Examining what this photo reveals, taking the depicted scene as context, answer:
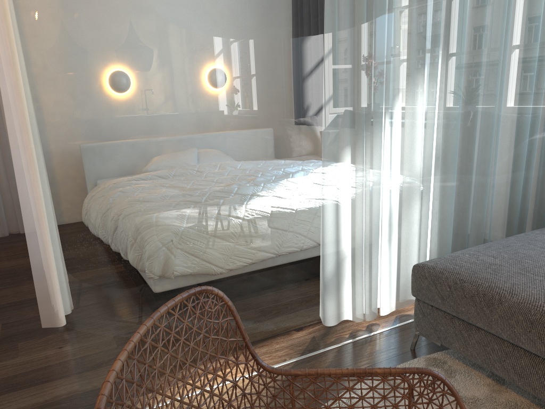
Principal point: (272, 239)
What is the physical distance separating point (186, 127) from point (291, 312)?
2.83 ft

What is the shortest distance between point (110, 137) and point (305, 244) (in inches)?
33.2

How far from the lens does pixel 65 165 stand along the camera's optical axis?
4.67ft

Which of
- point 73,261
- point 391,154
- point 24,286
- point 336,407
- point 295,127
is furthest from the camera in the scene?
point 24,286

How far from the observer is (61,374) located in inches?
79.2

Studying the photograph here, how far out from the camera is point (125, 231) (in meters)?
1.55

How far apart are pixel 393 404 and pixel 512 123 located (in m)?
1.73

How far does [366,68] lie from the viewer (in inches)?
72.1

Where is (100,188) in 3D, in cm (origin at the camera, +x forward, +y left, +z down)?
(149, 54, -16)

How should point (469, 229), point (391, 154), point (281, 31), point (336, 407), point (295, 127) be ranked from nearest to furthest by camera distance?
point (336, 407)
point (281, 31)
point (295, 127)
point (391, 154)
point (469, 229)

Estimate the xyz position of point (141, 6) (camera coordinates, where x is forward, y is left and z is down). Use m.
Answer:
(1.41, 0.39, -0.70)

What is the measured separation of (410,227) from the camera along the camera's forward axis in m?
2.15

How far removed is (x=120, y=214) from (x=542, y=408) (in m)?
1.58

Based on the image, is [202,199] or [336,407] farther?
[202,199]

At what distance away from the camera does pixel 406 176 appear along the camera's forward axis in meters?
2.06

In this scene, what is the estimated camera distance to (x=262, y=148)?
171 cm

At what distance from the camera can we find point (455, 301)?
5.73 ft

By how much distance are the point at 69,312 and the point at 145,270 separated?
274 mm

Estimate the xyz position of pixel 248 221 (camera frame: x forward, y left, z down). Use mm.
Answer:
(1755, 90, -68)

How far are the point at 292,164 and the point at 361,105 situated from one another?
1.24 feet

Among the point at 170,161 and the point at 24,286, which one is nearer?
the point at 170,161

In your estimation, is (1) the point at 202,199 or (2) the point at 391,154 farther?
(2) the point at 391,154

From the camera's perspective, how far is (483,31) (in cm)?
207
